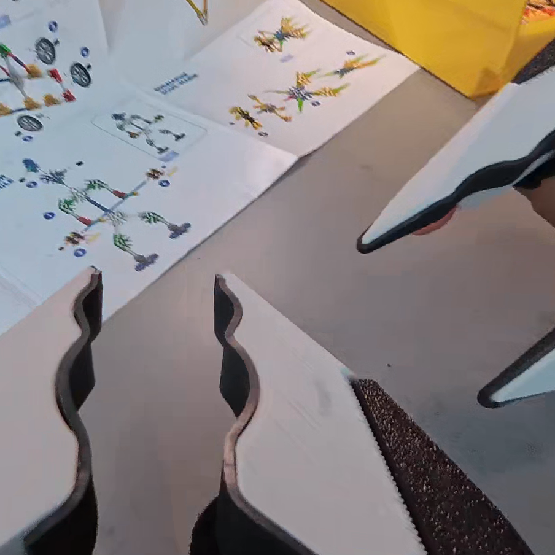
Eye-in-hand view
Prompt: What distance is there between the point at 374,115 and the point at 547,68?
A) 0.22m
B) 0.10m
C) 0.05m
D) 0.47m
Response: A)

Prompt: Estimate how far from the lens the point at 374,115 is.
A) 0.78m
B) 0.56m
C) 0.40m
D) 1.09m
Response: C)

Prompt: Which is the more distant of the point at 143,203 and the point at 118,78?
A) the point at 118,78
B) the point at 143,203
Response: A)

